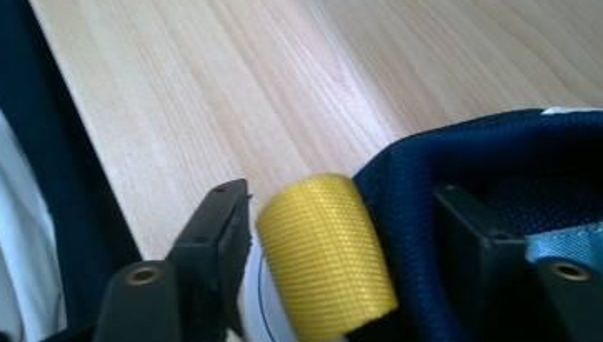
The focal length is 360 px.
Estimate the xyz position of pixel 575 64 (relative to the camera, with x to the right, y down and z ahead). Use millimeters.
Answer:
(151, -59, 199)

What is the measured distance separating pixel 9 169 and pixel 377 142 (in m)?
0.194

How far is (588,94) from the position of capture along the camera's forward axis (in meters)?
0.192

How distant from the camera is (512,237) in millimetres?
67

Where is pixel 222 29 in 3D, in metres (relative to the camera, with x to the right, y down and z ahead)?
(-0.043, -0.077, 0.198)

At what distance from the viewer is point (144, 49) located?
192 mm

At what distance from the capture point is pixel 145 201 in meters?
0.162

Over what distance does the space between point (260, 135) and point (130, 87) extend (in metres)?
0.071

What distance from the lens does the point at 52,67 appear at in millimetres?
201

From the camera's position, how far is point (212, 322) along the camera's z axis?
0.071 meters

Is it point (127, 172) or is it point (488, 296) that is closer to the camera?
point (488, 296)

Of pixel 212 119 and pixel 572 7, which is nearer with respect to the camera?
pixel 212 119

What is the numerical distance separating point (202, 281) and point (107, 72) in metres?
0.158

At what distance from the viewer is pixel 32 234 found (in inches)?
7.33

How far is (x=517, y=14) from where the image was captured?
0.210 m

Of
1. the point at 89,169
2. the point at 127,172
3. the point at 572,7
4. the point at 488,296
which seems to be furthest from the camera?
the point at 572,7

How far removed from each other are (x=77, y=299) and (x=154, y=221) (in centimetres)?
6.7

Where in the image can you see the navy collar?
(487, 147)
